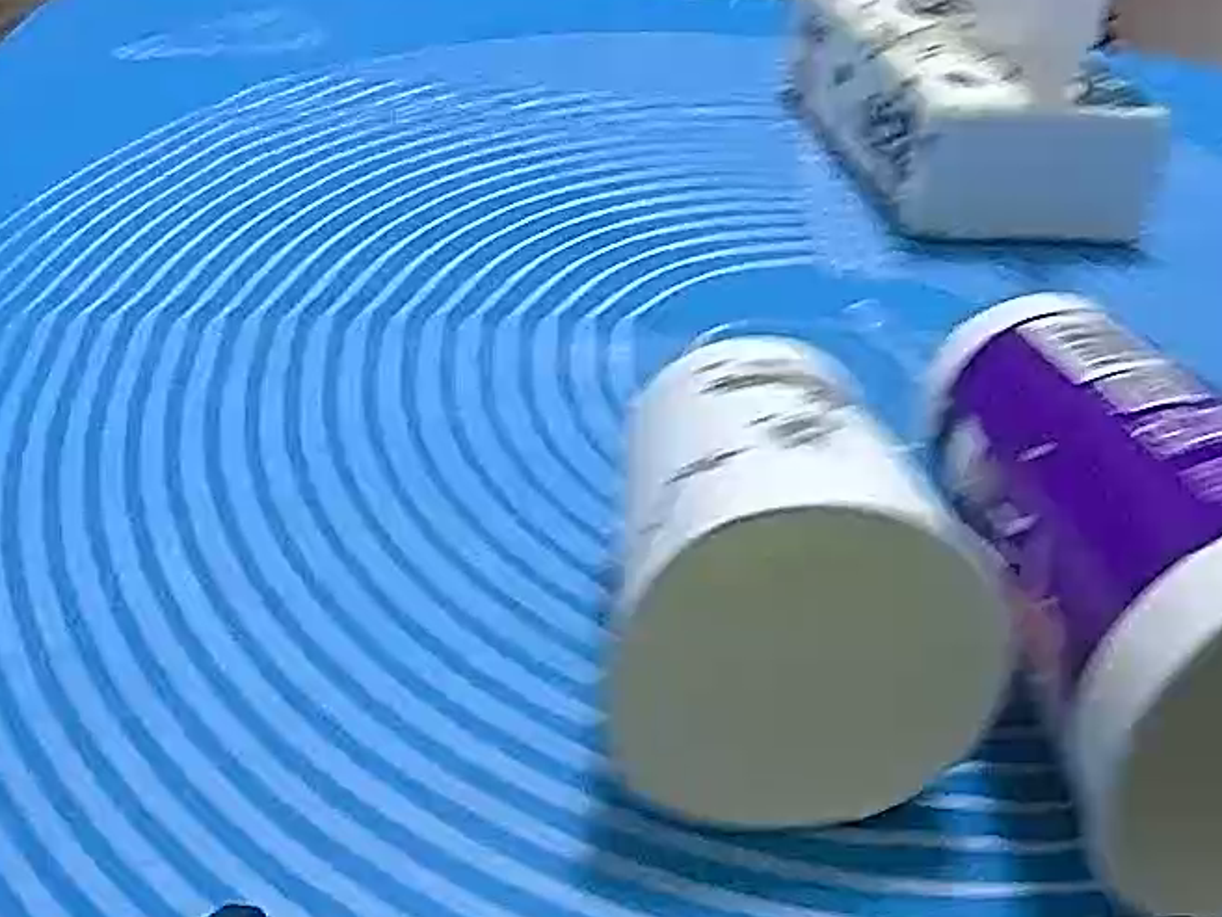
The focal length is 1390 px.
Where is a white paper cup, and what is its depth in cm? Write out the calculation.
Location: (811, 644)
Edges: (621, 568), (1004, 607)
Size in pixels = sqrt((1004 - 621)**2 + (607 - 568)**2) = 385 px
True size ~ 6.1 cm
Distance from the camera = focal length * true size / size in pixels = 1390 * 6.1 / 385 = 22.0 cm
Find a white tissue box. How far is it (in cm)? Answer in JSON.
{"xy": [904, 97], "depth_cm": 41.4}
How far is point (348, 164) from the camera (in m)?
0.428
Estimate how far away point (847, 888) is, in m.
0.235
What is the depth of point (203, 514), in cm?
28.8
